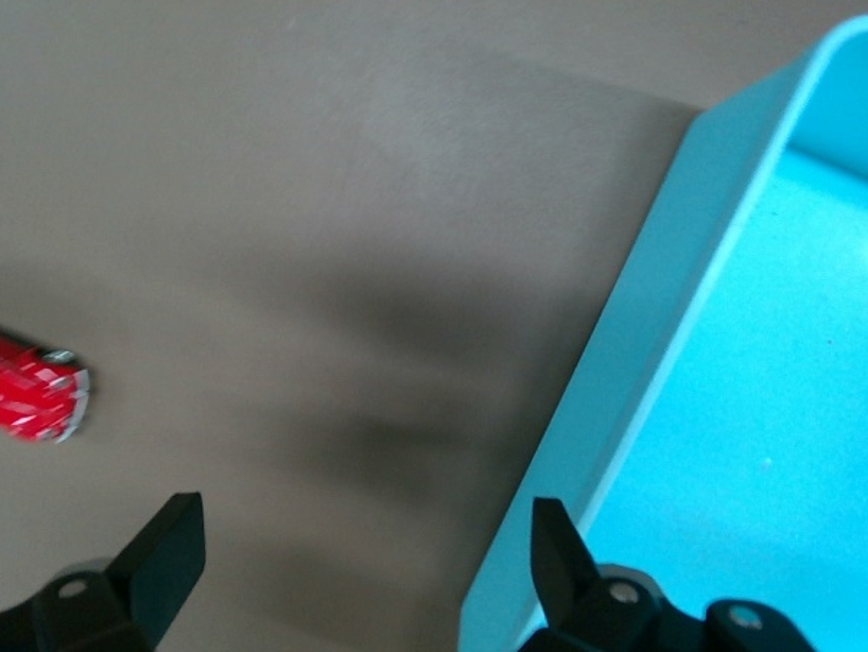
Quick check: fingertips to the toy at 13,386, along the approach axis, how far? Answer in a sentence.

Counting only the direction the gripper points, the toy at 13,386 is ahead of the jaw tips by 11.8 cm.

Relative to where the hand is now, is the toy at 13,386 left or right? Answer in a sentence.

Aligning the TCP with the toy at 13,386 requires a shift to the left.

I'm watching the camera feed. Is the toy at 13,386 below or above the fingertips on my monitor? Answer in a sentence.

The toy at 13,386 appears above the fingertips in the photo.

